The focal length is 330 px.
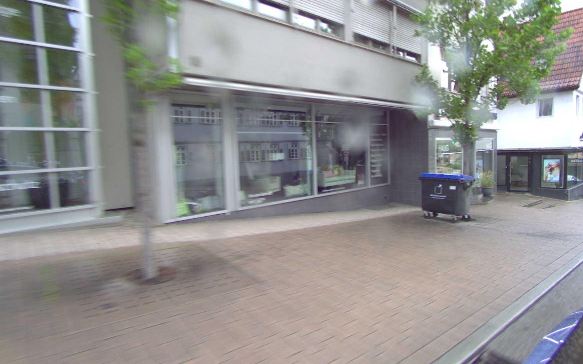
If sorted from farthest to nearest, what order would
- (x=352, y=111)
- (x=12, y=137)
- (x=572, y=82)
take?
(x=572, y=82)
(x=352, y=111)
(x=12, y=137)

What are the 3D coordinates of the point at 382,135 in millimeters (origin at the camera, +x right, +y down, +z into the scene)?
(3539, -1728, 12746)

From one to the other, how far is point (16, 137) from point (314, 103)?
24.5 feet

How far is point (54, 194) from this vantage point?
5.92m

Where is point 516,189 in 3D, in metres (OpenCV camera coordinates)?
(13.15, 0.39, 19.45)

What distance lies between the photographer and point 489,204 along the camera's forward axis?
1329 cm

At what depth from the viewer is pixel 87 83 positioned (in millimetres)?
6217

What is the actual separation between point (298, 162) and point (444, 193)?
172 inches

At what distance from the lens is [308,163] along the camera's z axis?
9.81m

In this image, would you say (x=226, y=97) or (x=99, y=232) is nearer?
(x=99, y=232)

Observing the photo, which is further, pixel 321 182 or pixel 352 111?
pixel 352 111

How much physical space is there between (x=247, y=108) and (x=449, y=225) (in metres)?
5.96

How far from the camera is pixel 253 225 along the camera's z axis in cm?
732

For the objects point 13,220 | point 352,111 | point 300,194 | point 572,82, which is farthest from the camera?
point 572,82

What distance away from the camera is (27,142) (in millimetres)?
7464

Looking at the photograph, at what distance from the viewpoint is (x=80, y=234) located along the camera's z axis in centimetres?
569

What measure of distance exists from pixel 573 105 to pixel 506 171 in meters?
6.18

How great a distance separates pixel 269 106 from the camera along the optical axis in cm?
863

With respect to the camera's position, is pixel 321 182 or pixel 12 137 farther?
pixel 321 182

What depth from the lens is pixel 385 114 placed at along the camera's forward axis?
12.6 m

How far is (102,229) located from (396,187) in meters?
10.1

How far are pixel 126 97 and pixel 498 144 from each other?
17228mm

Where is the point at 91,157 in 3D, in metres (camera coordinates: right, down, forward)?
(-3.88, -0.46, 6.38)
